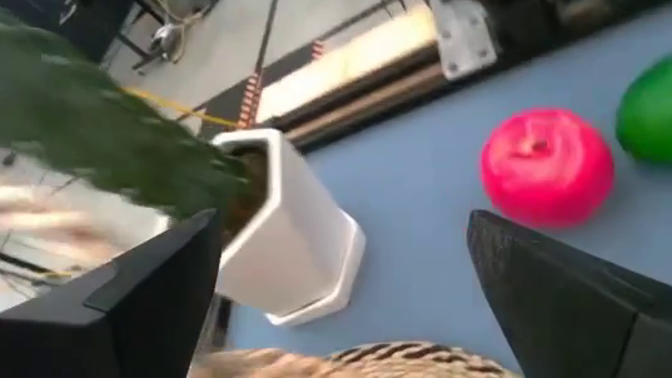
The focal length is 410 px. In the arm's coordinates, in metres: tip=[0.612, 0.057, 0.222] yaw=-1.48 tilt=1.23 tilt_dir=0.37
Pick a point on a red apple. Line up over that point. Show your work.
Red apple: pixel (546, 165)
Going straight down, the gripper lands: below the image
Offset right in the image ≈ 0.051 m
Offset up in the image ≈ 0.108 m
Image right, in the arm's axes = (cos(yaw), sin(yaw)) = (cos(-1.48), sin(-1.48)) = (0.091, -0.996)
Image up, in the arm's axes = (-sin(yaw), cos(yaw)) = (0.996, 0.091)
Move = offset right × image right + offset up × image up = 0.051 × (0.091, -0.996) + 0.108 × (0.996, 0.091) = (0.112, -0.041) m
New position = tip + move = (0.612, 0.057) + (0.112, -0.041) = (0.724, 0.016) m
Distance to move = √(0.112² + (-0.041)²) = 0.119 m
Lined up to begin with (within 0.02 m)? 0.119 ≥ 0.02, so no
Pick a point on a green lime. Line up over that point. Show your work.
Green lime: pixel (668, 109)
Going straight down, the gripper lands: below the image
Offset right in the image ≈ 0.123 m
Offset up in the image ≈ 0.123 m
Image right, in the arm's axes = (cos(yaw), sin(yaw)) = (cos(-1.48), sin(-1.48)) = (0.091, -0.996)
Image up, in the arm's axes = (-sin(yaw), cos(yaw)) = (0.996, 0.091)
Move = offset right × image right + offset up × image up = 0.123 × (0.091, -0.996) + 0.123 × (0.996, 0.091) = (0.134, -0.111) m
New position = tip + move = (0.612, 0.057) + (0.134, -0.111) = (0.746, -0.054) m
Distance to move = √(0.134² + (-0.111)²) = 0.174 m
Lined up to begin with (within 0.02 m)? 0.174 ≥ 0.02, so no
